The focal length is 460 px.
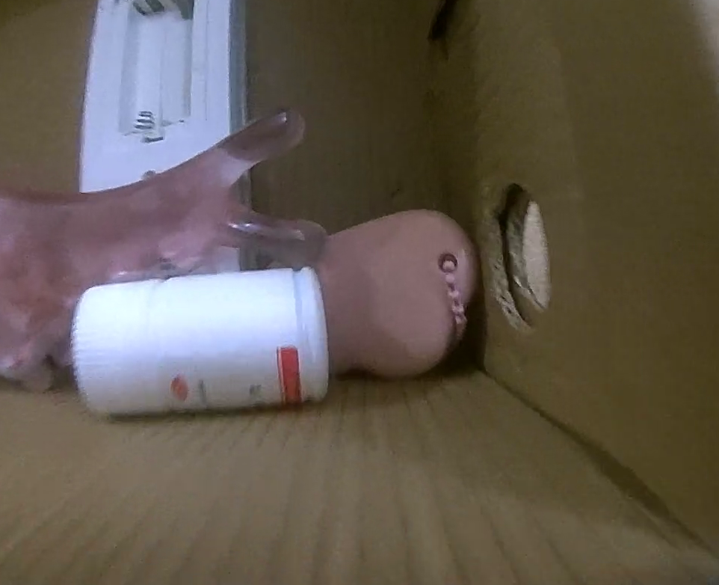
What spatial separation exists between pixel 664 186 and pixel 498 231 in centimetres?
5.1

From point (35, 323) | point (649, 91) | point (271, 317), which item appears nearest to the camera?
point (649, 91)

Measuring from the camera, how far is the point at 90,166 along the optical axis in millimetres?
104

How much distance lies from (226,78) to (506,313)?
85 mm

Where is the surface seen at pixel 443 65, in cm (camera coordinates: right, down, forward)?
(2.1, -5.9, 10.8)

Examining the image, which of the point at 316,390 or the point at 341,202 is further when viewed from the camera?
the point at 341,202

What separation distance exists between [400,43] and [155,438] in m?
0.118

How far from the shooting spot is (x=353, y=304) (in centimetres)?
10.0

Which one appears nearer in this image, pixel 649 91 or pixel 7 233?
pixel 649 91

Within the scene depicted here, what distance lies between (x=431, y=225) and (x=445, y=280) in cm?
1.2

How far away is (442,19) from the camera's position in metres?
0.104

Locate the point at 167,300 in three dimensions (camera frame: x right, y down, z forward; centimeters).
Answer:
(-3.6, 0.1, 8.0)

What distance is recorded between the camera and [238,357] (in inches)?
3.03

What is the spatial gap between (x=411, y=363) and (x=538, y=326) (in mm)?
38

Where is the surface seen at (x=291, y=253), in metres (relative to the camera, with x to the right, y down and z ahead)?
(-0.015, -0.008, 0.099)

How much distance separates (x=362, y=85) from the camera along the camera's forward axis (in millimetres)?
120

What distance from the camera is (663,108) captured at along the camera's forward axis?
31 millimetres

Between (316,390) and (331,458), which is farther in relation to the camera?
(316,390)

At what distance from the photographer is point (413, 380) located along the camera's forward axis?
0.103m

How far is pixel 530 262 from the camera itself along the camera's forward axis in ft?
0.247

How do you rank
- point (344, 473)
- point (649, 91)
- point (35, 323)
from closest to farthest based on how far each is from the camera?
point (649, 91)
point (344, 473)
point (35, 323)

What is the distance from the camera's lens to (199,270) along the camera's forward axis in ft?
0.326

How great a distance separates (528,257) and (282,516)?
2.24 inches
